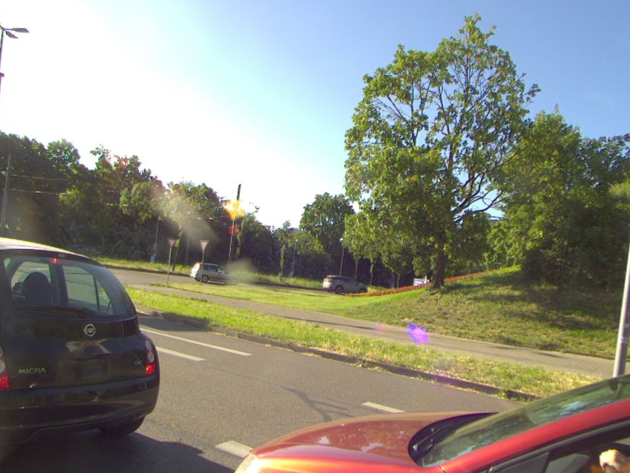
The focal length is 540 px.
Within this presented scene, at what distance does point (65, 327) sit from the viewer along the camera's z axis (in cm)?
365

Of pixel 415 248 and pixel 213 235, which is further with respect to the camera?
pixel 213 235

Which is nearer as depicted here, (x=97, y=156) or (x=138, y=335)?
(x=138, y=335)

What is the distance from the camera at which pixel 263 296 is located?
3205cm

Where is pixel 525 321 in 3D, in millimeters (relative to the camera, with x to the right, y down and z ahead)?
(7159, 2807, 18321)

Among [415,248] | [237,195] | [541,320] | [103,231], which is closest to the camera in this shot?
[541,320]

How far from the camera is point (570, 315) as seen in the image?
18.5 metres

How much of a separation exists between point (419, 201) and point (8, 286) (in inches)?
740

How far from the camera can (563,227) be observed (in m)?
22.4

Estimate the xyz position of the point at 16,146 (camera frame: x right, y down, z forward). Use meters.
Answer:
(-36.11, -10.33, 65.23)

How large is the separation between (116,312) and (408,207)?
1717 centimetres

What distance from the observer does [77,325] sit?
3.71m

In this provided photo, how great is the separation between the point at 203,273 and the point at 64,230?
1475 inches

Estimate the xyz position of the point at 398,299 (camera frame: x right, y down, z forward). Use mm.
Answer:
(3889, 2867, 24932)

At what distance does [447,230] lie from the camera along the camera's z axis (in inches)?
786

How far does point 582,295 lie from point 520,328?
11.9ft

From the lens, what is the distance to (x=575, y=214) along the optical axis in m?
20.1

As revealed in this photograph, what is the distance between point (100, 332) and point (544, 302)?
19.0m

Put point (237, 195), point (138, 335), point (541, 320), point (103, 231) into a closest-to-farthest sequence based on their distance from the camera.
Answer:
1. point (138, 335)
2. point (541, 320)
3. point (237, 195)
4. point (103, 231)

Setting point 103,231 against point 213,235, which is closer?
point 103,231

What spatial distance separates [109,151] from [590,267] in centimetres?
6983

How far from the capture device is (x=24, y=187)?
207 feet

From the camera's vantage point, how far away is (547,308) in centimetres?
1932
